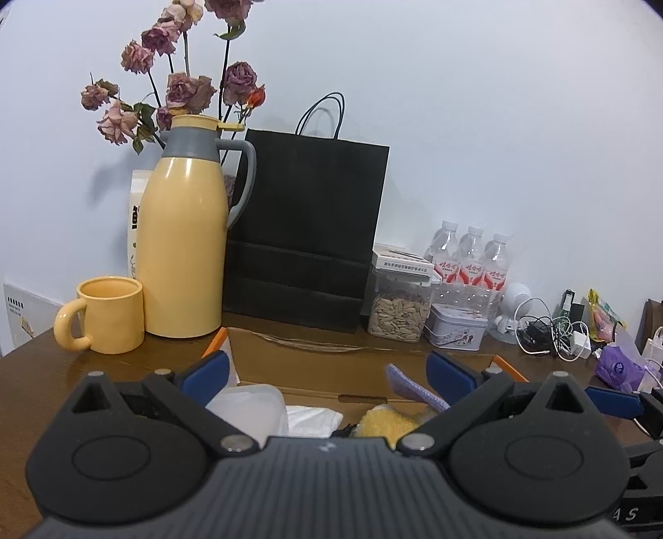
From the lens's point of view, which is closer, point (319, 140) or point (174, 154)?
point (174, 154)

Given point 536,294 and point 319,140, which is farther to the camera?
point 536,294

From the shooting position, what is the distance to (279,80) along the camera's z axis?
549mm

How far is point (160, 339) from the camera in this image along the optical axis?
0.382 metres

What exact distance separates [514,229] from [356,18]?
60.3 centimetres

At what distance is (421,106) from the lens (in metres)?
0.559

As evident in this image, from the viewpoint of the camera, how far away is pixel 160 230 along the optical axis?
358 mm

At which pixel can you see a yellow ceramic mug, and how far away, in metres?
(110, 313), 0.303 metres

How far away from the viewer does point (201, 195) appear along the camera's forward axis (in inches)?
14.79

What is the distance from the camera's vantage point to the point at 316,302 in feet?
1.731

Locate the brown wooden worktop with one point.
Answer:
[37,372]

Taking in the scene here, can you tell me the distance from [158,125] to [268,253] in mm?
292

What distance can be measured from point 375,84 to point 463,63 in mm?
225

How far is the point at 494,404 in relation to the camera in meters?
0.073

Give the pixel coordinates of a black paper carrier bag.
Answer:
(306, 231)

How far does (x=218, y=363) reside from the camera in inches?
4.84

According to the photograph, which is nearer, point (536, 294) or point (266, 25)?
point (266, 25)

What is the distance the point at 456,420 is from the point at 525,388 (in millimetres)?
34

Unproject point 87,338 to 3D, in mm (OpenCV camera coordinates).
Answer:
(-304, 78, 295)

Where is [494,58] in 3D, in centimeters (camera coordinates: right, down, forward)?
(39.3, -51.9, 51.9)
